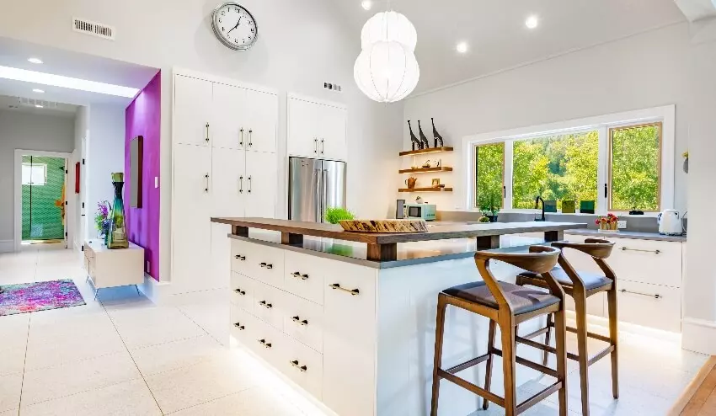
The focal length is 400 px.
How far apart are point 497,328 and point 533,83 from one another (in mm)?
3554

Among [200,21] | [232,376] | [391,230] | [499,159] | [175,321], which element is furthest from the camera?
[499,159]

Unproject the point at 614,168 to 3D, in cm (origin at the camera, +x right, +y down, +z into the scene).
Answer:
(272, -42, 425)

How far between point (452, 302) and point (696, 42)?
3053mm

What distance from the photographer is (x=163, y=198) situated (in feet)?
13.9

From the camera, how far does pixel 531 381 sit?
2434 mm

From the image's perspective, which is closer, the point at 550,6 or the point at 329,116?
the point at 550,6

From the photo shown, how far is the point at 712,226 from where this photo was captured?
300cm

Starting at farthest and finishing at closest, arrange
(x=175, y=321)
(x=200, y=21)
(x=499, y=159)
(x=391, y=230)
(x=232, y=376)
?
1. (x=499, y=159)
2. (x=200, y=21)
3. (x=175, y=321)
4. (x=232, y=376)
5. (x=391, y=230)

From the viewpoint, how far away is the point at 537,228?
7.83 feet

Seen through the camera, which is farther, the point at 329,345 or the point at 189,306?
the point at 189,306

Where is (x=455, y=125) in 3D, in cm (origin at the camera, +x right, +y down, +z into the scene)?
(138, -117, 568)

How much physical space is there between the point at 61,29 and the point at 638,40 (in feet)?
17.9

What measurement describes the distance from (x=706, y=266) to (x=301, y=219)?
13.2 feet

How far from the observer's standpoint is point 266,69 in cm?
489

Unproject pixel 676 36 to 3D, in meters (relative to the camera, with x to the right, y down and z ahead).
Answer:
(2.93, -1.58, 3.68)

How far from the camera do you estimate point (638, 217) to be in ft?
13.0

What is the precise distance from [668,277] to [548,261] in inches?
95.9

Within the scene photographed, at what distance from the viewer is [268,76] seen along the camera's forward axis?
16.1ft

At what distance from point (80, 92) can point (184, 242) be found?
2.85 meters

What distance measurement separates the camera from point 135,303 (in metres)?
4.31

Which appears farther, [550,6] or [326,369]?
[550,6]

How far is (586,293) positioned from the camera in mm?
2072
